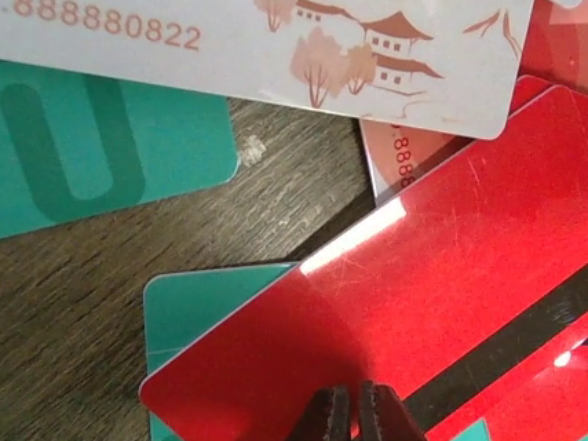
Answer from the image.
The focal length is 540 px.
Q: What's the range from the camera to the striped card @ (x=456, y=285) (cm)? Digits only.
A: 9.4
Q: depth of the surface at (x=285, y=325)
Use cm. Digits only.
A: 8.6
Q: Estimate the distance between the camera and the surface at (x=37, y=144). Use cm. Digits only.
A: 6.9
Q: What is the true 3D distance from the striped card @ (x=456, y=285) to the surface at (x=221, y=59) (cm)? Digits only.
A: 5.5
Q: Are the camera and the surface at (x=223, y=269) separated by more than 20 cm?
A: Nope.
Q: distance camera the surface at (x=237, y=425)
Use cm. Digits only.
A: 8.9
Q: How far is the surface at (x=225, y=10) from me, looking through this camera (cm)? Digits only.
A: 6.9
